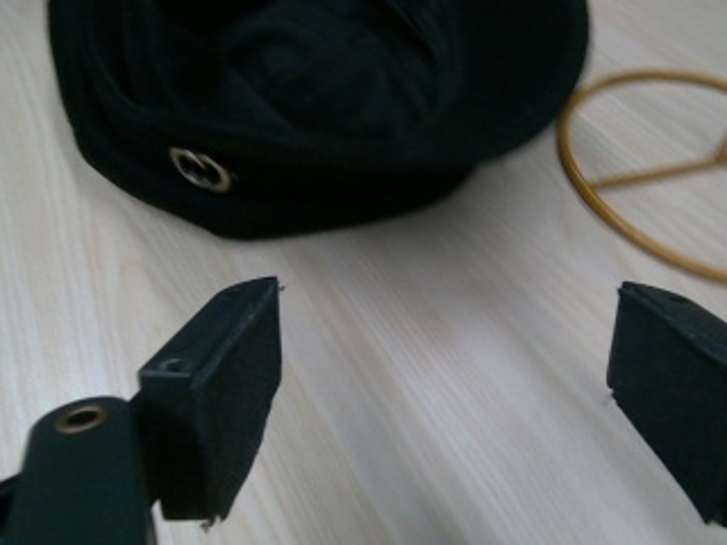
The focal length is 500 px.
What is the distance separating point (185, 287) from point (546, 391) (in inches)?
5.70

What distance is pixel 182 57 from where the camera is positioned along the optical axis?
24.4 centimetres

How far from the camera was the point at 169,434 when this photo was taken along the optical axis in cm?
6.8

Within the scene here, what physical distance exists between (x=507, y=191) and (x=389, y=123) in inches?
2.64

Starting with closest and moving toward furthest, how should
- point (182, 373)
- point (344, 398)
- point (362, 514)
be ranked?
point (182, 373), point (362, 514), point (344, 398)

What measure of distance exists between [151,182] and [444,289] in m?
0.132

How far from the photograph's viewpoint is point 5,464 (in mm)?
163

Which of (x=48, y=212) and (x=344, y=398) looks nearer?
(x=344, y=398)

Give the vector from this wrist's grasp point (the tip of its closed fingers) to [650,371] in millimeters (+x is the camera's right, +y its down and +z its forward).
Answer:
(33, 11, -29)

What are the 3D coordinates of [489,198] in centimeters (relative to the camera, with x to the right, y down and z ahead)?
(6.0, -3.5, 23.0)

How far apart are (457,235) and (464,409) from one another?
8.0cm

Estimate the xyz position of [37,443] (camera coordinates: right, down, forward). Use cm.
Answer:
(-3.8, 2.0, 6.1)

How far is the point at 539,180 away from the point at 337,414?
149mm

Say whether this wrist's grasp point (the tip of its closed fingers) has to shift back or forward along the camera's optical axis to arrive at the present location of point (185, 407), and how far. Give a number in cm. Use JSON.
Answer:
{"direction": "back", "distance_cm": 4.5}

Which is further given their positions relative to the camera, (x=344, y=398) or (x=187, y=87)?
(x=187, y=87)

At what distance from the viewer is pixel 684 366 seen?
74 mm

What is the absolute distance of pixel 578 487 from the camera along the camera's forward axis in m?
0.155

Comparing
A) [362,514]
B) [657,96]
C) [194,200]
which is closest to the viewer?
[362,514]

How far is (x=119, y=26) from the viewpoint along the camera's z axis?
241 millimetres

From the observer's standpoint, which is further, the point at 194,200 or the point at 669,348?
the point at 194,200

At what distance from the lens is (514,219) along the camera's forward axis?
222 millimetres

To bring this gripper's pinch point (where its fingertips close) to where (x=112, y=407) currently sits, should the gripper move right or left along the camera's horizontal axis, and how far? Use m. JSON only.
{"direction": "left", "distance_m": 0.049}

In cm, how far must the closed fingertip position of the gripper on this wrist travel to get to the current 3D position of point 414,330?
8.0

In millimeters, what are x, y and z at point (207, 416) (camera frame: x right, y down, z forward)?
(-21, 19, 67)

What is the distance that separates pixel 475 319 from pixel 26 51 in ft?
0.988

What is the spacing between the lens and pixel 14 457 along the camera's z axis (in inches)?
6.46

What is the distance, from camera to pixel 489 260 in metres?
0.209
